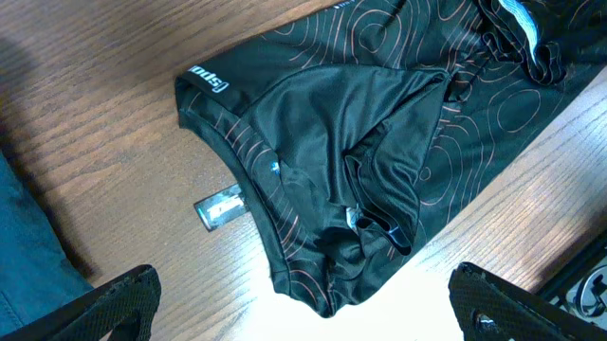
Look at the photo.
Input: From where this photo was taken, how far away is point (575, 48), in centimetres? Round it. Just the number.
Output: 32
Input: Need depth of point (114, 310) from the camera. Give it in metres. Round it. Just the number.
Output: 0.07
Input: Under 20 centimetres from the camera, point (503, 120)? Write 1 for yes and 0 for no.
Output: 0
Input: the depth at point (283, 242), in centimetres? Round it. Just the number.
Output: 30
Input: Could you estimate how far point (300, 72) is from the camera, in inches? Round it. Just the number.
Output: 12
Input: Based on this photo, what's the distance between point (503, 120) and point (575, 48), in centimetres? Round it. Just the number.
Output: 10
